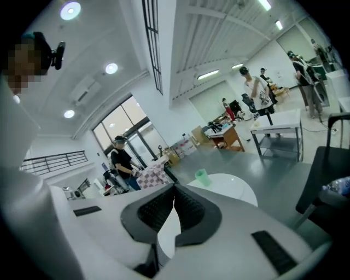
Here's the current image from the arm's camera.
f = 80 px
(1) Can you tell how far the surface at [127, 76] is from the camera?
Solution: I'd estimate 3.20 metres.
(2) Distance between the cup seen at [202, 175] and the surface at [165, 91] please
Solution: Looks like 3.31 metres.
(3) How far is the cup seen at [202, 175] from me, looking through this camera?
Solution: Depth: 0.43 metres.
(4) nearer the camera? the surface at [165, 91] or the surface at [172, 178]
Solution: I'd say the surface at [172, 178].
(5) what is distance of the surface at [136, 137] to the camera
Solution: 4.30 metres or so.
(6) Please determine whether the surface at [208, 98] is closer to the camera than the surface at [180, 84].
Solution: no
(7) Where along the depth axis is the surface at [203, 132], counting from the camera?
Solution: Maybe 4.25 metres.
(8) Say how far the surface at [180, 84] is from the surface at [172, 178].
Solution: ~3.41 metres
